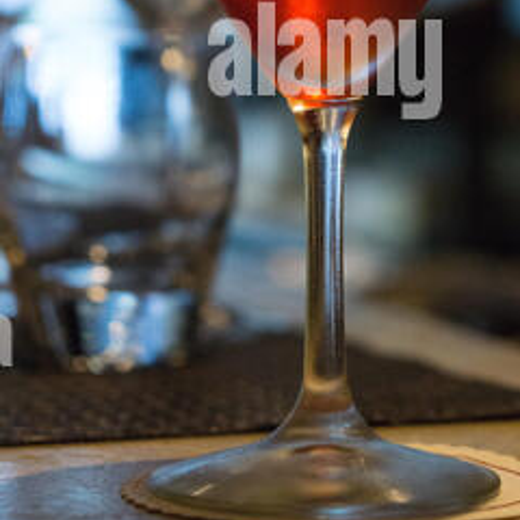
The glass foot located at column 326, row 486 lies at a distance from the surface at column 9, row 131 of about 23.8 centimetres.
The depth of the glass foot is 52.2 centimetres.
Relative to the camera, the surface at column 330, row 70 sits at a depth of 57.2 centimetres.
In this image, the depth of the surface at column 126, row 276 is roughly 73.5 centimetres.
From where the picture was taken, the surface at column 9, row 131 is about 72.9 centimetres away.
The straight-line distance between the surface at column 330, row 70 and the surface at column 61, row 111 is 18.0 centimetres.
